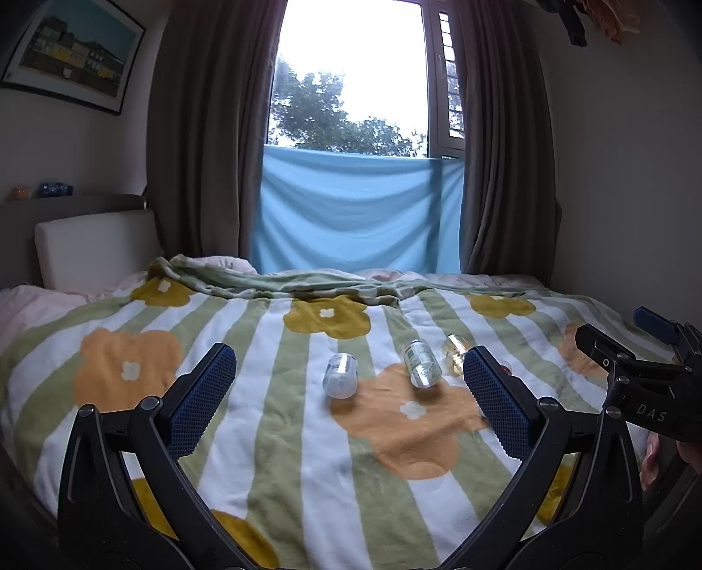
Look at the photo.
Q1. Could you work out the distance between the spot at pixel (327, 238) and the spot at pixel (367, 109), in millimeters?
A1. Close to 728mm.

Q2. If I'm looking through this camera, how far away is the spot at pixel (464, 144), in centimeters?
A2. The depth is 129.1cm.

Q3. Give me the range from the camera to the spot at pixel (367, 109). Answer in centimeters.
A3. Depth: 125.1cm.

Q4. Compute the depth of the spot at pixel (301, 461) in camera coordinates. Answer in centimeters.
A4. About 29.4cm.

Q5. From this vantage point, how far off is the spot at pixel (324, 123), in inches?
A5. It's 49.0in away.

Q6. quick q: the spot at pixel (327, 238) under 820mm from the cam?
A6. no

